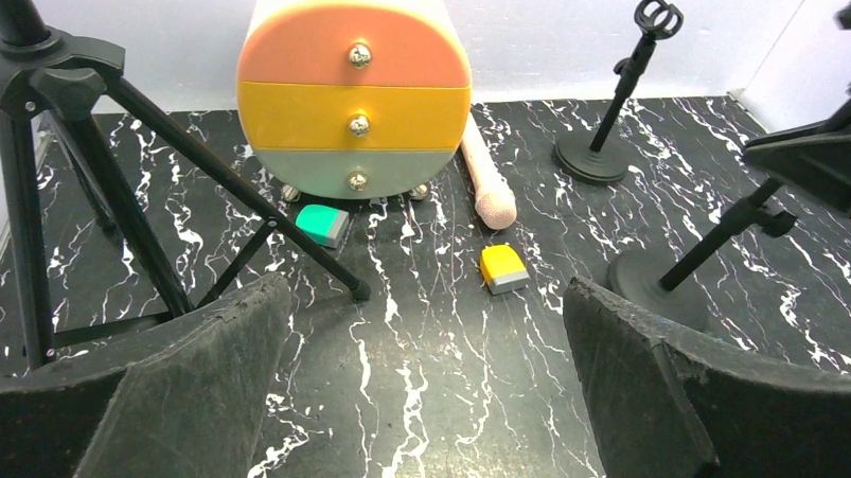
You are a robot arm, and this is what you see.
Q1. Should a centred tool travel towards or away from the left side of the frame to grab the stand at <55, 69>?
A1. towards

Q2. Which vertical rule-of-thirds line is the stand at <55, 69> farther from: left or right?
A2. right

